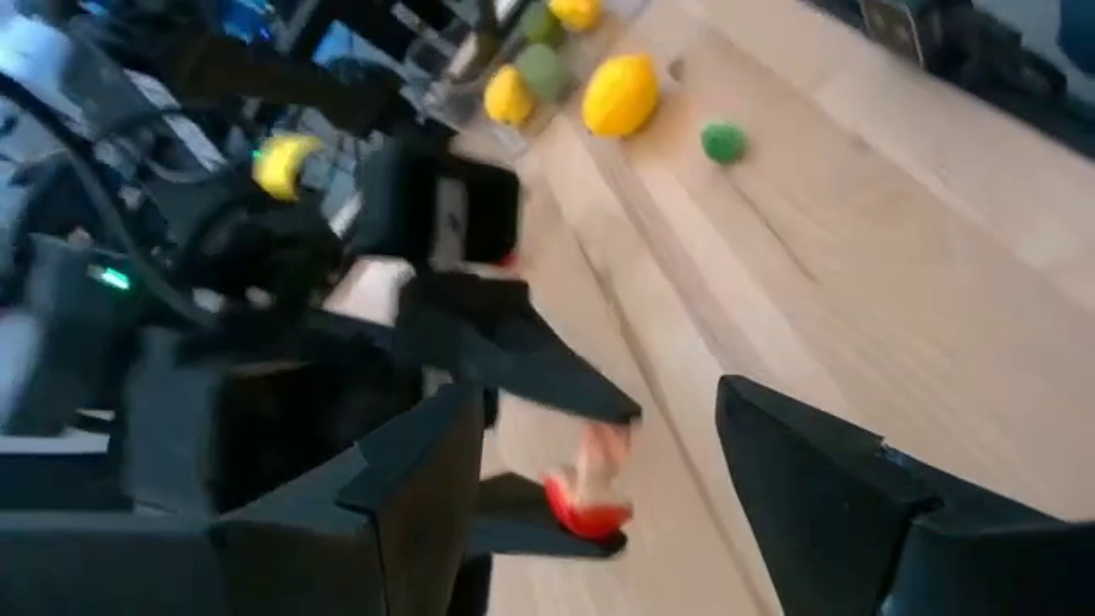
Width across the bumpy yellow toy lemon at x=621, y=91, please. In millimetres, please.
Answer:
around 57 millimetres
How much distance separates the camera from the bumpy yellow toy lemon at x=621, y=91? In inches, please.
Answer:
around 16.9 inches
